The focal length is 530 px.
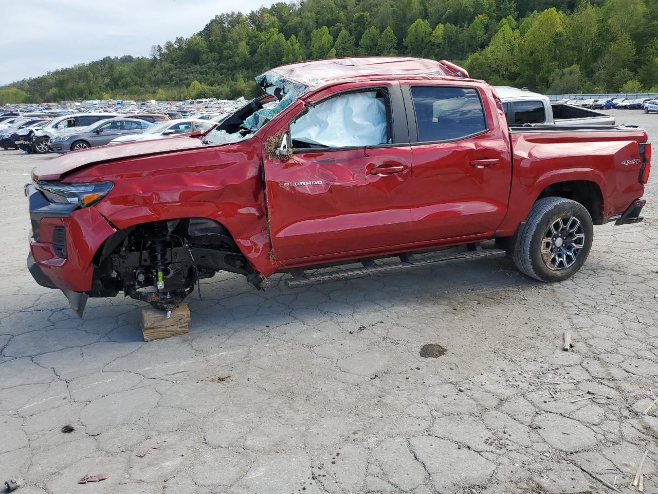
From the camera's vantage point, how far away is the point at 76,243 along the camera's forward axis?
3.76 metres

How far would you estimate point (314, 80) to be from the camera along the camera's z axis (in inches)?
177

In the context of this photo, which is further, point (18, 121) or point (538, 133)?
point (18, 121)

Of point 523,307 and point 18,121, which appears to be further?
point 18,121

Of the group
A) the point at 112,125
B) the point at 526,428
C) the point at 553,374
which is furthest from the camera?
the point at 112,125

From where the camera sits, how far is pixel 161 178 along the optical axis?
3.80 m

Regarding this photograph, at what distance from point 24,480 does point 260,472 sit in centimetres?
121

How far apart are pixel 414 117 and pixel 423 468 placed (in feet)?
9.33

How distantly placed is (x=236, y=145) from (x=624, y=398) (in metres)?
3.17

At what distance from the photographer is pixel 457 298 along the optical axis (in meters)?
4.98

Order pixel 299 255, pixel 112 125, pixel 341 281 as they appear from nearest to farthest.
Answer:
pixel 299 255
pixel 341 281
pixel 112 125

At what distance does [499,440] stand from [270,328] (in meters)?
2.12

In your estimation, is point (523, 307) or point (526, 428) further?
point (523, 307)

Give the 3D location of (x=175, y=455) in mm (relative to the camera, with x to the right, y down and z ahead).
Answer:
(-833, 1128, 2850)

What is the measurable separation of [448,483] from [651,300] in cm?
325

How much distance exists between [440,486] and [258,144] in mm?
2661

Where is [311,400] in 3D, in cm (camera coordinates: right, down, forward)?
(-11, 97, 336)

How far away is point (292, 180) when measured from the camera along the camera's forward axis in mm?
4047

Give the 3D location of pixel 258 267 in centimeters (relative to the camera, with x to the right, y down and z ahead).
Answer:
(-56, 16, 418)

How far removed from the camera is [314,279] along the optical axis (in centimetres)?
430

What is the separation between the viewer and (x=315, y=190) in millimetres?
4117

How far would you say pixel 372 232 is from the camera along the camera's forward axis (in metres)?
4.38

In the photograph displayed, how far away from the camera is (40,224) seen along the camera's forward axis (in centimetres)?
386
